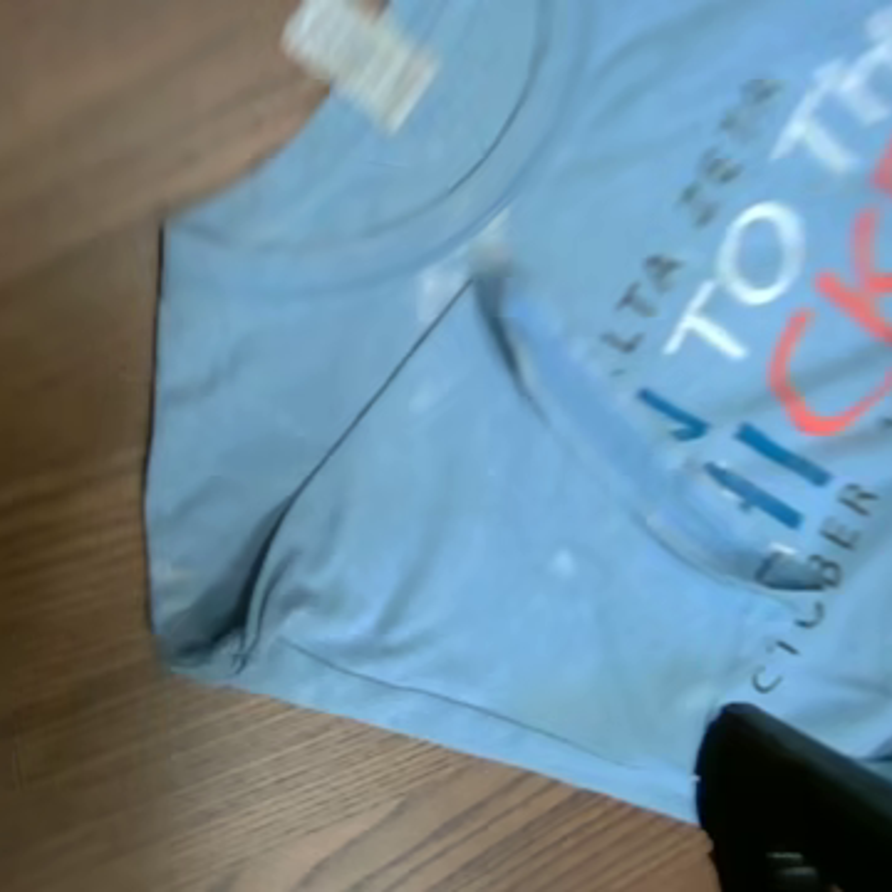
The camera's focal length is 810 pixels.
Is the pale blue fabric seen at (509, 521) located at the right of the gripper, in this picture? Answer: Yep
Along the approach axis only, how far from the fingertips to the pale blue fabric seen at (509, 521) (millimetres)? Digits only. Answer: 192
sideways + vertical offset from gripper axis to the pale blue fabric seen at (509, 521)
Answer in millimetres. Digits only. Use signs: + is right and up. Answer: [68, -88]
